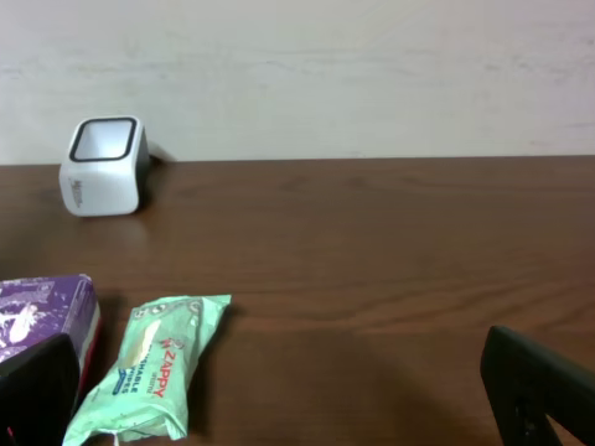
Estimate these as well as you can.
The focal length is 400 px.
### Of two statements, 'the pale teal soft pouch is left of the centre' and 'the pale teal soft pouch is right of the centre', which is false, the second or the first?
the second

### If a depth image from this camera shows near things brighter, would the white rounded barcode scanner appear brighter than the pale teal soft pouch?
no

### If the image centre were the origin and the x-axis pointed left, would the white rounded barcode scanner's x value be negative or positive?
positive

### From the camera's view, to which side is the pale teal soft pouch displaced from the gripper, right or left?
left

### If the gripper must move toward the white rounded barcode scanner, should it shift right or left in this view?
left

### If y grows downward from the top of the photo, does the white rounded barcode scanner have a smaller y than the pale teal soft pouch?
yes

